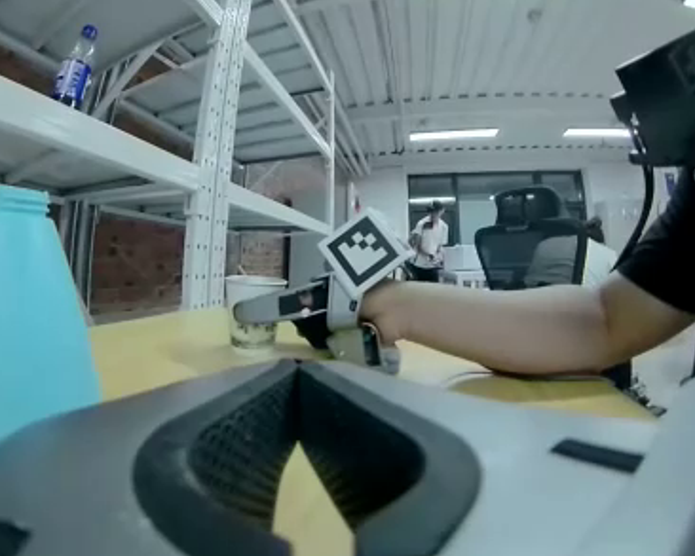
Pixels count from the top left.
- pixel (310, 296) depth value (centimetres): 30.5
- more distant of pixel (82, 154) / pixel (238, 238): pixel (238, 238)
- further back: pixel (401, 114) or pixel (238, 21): pixel (401, 114)
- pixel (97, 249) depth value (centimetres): 80.4
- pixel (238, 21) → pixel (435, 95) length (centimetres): 334.7
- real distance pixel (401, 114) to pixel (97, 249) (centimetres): 361.0
